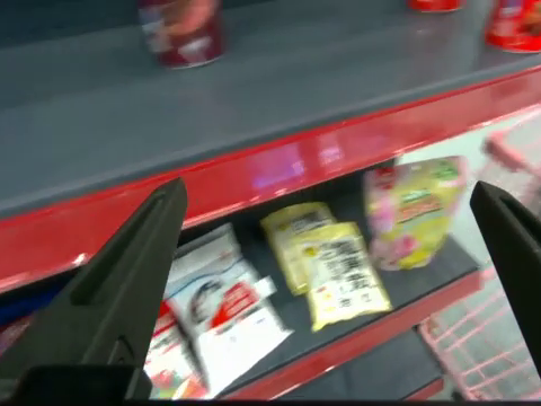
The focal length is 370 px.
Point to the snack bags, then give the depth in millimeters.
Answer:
(334, 271), 635 millimeters

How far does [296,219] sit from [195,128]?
0.482 m

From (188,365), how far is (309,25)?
49.1 cm

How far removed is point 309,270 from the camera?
2.095 ft

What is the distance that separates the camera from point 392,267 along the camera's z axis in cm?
65.3

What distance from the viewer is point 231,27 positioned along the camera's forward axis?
0.436 metres

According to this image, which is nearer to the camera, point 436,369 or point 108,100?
point 108,100

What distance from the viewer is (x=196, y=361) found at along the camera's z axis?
1.836 feet

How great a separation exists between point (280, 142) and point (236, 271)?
400 mm

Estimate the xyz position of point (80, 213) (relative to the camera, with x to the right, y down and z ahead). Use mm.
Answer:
(-117, 7, 238)

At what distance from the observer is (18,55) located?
0.421 meters

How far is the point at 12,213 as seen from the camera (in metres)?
0.232

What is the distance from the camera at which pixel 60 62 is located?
39.7cm

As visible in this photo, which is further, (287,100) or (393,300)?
(393,300)

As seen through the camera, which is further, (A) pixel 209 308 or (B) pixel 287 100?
(A) pixel 209 308

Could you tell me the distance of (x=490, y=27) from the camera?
0.355 metres

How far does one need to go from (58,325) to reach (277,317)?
1.854 feet

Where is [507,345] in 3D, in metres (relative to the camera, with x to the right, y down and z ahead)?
(0.674, 0.406, 0.975)
